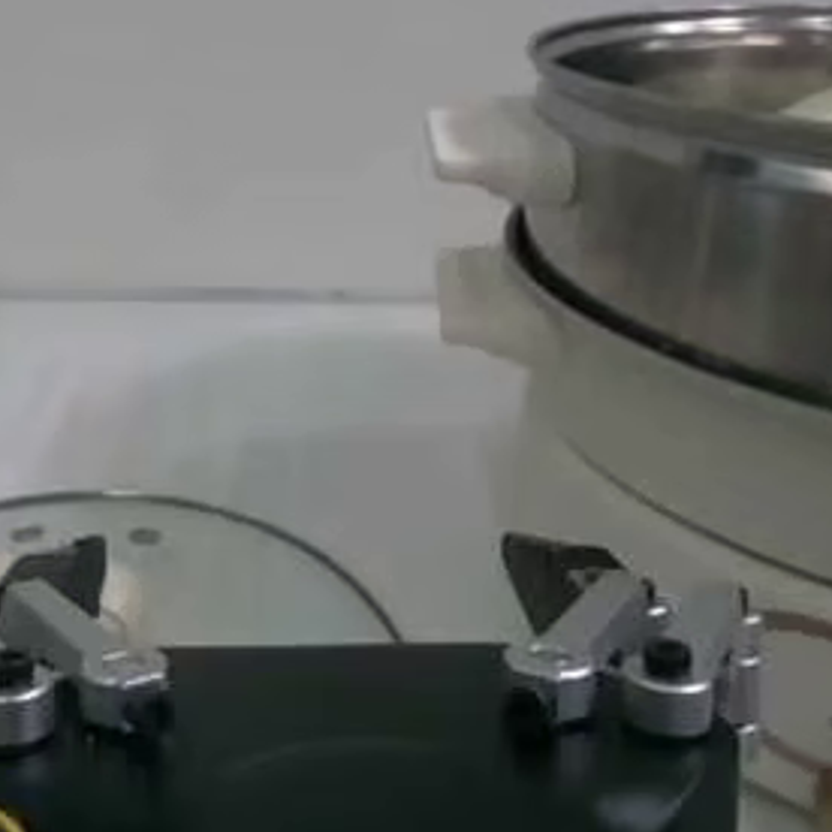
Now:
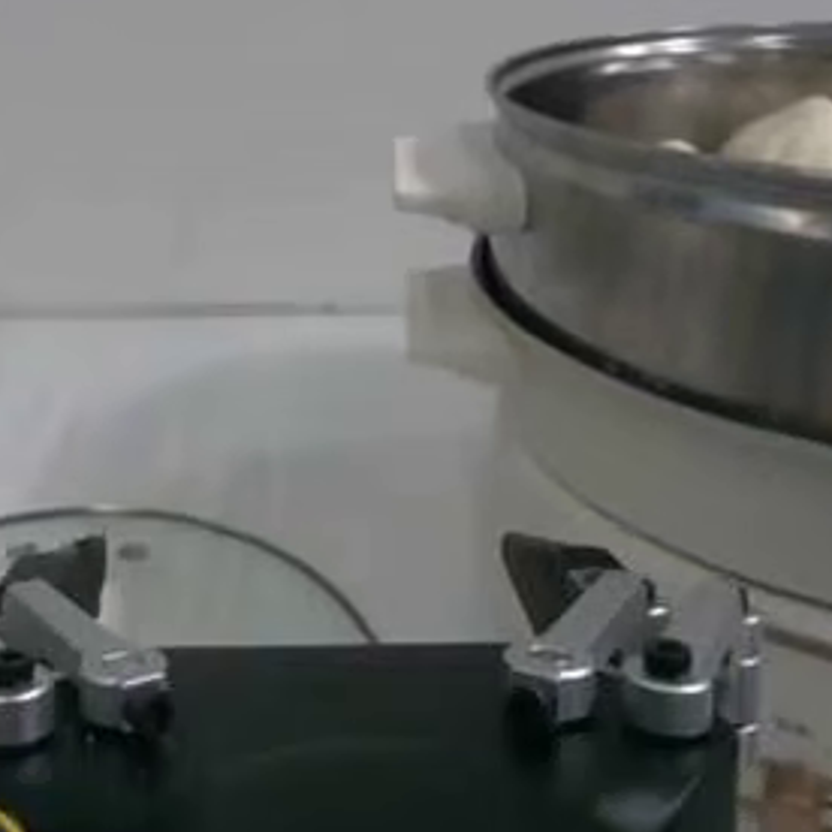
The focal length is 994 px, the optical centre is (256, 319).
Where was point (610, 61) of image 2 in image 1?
[653, 39]
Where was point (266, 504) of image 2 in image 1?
[278, 490]
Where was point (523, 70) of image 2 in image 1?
[566, 41]
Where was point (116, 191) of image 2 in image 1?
[123, 168]
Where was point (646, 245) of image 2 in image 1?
[708, 215]
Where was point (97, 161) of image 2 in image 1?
[105, 137]
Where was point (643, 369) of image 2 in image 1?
[699, 347]
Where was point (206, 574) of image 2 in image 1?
[218, 560]
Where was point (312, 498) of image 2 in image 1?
[325, 485]
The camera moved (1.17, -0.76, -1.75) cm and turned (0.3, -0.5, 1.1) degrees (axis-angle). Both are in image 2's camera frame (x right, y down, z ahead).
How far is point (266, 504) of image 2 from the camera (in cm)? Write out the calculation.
Match in image 1: (278, 490)
Lens distortion: small
Without the rotation = (278, 490) rotated by (-0.3, 0.5, -1.1) degrees = (290, 495)
Parallax in x = 290 - 266 = 24 px
Pixels from centre = 290 - 256 = 34 px
Depth = (focal length × move right - pixels from centre × move ahead) / parallax = (994 × 1.17 - 34 × (-1.75)) / 24 = (1162.98 - (-59.5)) / 24 = 1222.48 / 24 = 50.9 cm
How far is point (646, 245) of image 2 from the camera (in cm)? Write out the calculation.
Match in image 1: (708, 215)
Lens distortion: small
Without the rotation = (708, 215) rotated by (-0.3, 0.5, -1.1) degrees = (716, 211)
Parallax in x = 716 - 646 = 70 px
Pixels from centre = 716 - 256 = 460 px
Depth = (focal length × move right - pixels from centre × move ahead) / parallax = (994 × 1.17 - 460 × (-1.75)) / 70 = (1162.98 - (-805)) / 70 = 1967.98 / 70 = 28.1 cm
